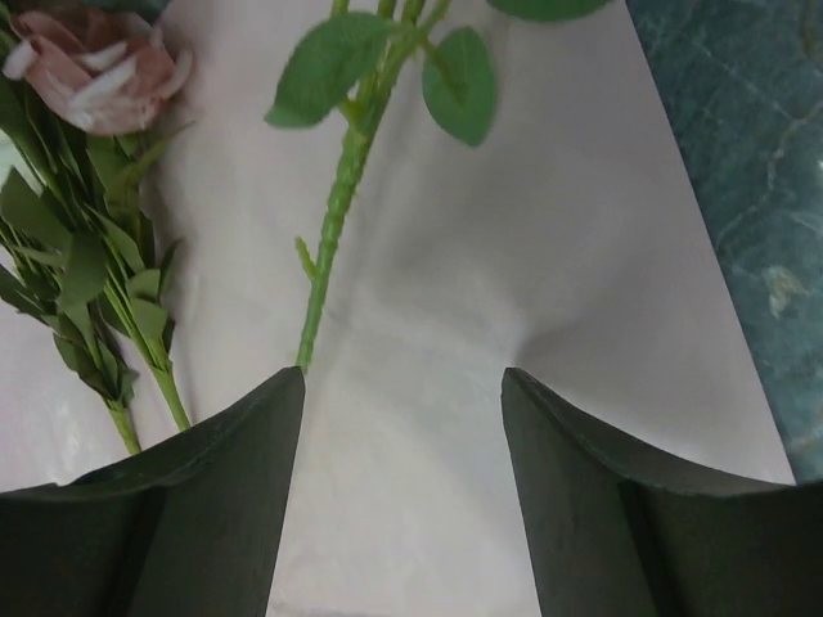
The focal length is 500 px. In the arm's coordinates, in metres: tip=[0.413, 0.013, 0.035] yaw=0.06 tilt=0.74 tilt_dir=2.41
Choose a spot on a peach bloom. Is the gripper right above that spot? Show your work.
Peach bloom: pixel (100, 70)
Going straight down, the gripper lands at: (438, 352)
Offset right in the picture ≈ -0.090 m
Offset up in the picture ≈ 0.087 m
Picture right, in the arm's axes = (cos(yaw), sin(yaw)) = (cos(0.06), sin(0.06)) = (0.998, 0.060)
Picture up, in the arm's axes = (-sin(yaw), cos(yaw)) = (-0.060, 0.998)
Move = offset right * picture right + offset up * picture up = -0.090 * (0.998, 0.060) + 0.087 * (-0.060, 0.998) = (-0.095, 0.081) m
Goal = tip + move = (0.413, 0.013) + (-0.095, 0.081) = (0.318, 0.094) m
Length of the move = sqrt((-0.095)^2 + 0.081^2) = 0.125 m
Lined up (within 0.02 m)? 0.125 >= 0.02, so no
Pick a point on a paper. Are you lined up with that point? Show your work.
Paper: pixel (547, 251)
Going straight down, the gripper lands at: (438, 352)
Offset right in the picture ≈ 0.033 m
Offset up in the picture ≈ 0.038 m
Picture right, in the arm's axes = (cos(yaw), sin(yaw)) = (cos(0.06), sin(0.06)) = (0.998, 0.060)
Picture up, in the arm's axes = (-sin(yaw), cos(yaw)) = (-0.060, 0.998)
Move = offset right * picture right + offset up * picture up = 0.033 * (0.998, 0.060) + 0.038 * (-0.060, 0.998) = (0.031, 0.040) m
Goal = tip + move = (0.413, 0.013) + (0.031, 0.040) = (0.444, 0.053) m
Length of the move = sqrt(0.031^2 + 0.040^2) = 0.051 m
Lined up (within 0.02 m)? 0.051 >= 0.02, so no
